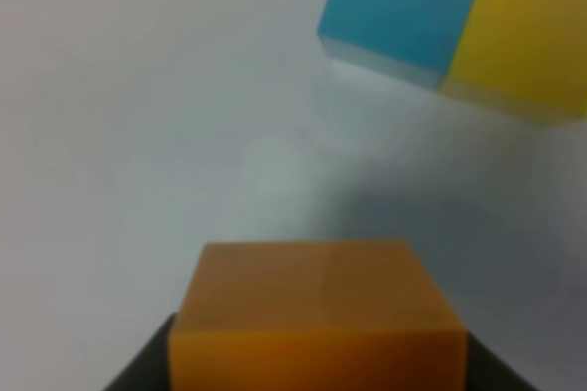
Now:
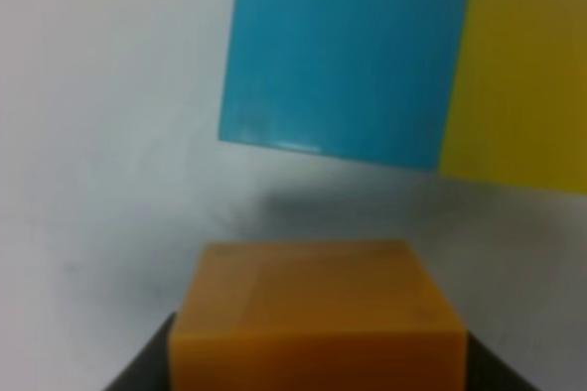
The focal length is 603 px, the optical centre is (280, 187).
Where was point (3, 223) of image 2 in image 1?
[139, 94]
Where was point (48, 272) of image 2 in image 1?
[163, 133]
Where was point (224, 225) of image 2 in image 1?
[292, 121]
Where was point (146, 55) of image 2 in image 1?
out of view
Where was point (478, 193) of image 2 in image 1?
[470, 126]
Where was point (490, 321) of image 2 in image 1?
[462, 216]
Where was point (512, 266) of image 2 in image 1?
[484, 180]
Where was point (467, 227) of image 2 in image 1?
[458, 149]
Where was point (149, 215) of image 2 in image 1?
[241, 106]
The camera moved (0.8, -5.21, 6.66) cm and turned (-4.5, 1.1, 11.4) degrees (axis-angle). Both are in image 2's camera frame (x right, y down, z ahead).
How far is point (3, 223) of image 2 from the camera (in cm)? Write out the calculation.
In image 1: (139, 94)
Lens distortion: small
Without the rotation = (139, 94) rotated by (4.5, -1.1, -11.4) degrees = (104, 76)
Parallax in y = 76 − 223 = -147 px
Pixels from centre = 76 − 187 = -111 px
Depth = (focal length × move down − pixels from centre × move ahead) / parallax = (603 × (-5.21) − (-111) × 6.66) / (-147) = (-3141.63 − (-739.26)) / (-147) = -2402.37 / (-147) = 16.3 cm
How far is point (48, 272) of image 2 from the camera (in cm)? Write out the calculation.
In image 1: (163, 133)
Lens distortion: small
Without the rotation = (163, 133) rotated by (4.5, -1.1, -11.4) degrees = (137, 111)
Parallax in y = 111 − 272 = -161 px
Pixels from centre = 111 − 187 = -76 px
Depth = (focal length × move down − pixels from centre × move ahead) / parallax = (603 × (-5.21) − (-76) × 6.66) / (-161) = (-3141.63 − (-506.16)) / (-161) = -2635.47 / (-161) = 16.4 cm
